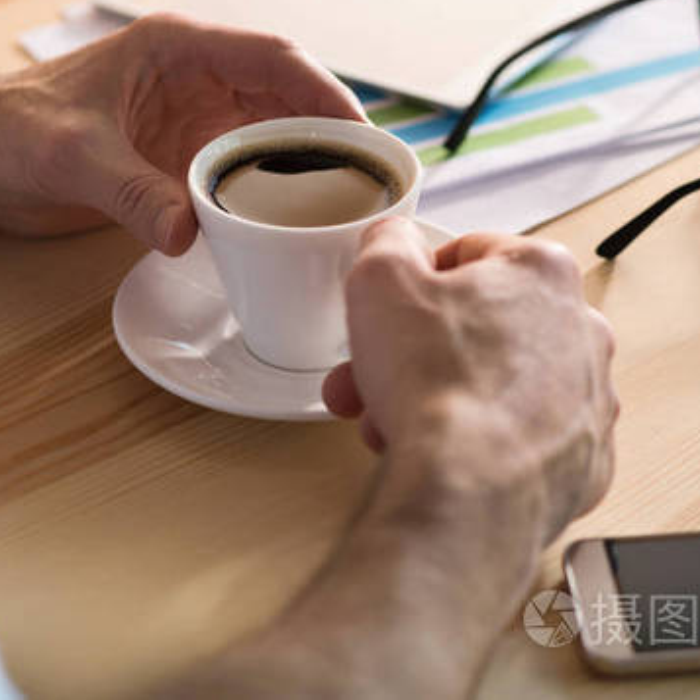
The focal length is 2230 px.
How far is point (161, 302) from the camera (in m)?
0.756
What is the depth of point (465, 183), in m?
0.822
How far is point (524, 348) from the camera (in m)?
0.671
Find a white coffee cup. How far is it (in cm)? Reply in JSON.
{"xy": [293, 255], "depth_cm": 69.6}
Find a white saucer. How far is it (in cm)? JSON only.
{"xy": [208, 338], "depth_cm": 74.5}
